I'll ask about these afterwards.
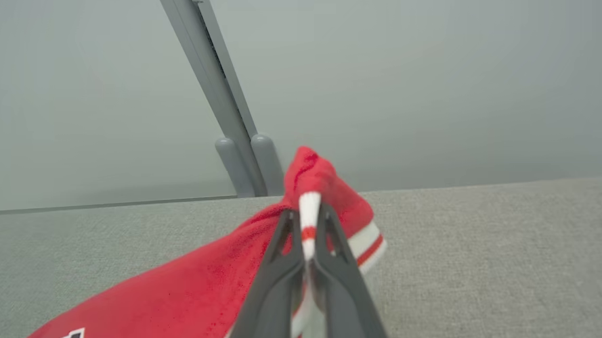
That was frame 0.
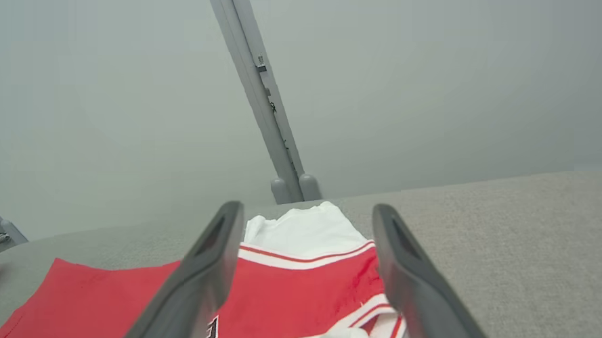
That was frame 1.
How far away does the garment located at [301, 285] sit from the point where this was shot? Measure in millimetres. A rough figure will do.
282

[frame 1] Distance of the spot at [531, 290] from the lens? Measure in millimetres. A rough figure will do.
226

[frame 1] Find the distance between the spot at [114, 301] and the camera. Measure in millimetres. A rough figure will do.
333

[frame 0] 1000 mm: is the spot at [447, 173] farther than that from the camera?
no

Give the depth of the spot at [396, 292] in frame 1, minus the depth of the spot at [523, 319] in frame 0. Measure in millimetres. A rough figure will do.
-114

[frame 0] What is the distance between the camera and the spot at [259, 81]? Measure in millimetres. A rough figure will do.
539

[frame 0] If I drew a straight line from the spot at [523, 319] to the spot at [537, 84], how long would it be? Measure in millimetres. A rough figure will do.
415

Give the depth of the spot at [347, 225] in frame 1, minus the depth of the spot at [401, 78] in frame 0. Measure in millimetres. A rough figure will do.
-151

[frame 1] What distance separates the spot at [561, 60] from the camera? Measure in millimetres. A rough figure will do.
521

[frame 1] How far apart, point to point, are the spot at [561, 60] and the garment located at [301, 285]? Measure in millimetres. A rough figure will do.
556

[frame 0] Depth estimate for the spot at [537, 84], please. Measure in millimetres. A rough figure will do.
479

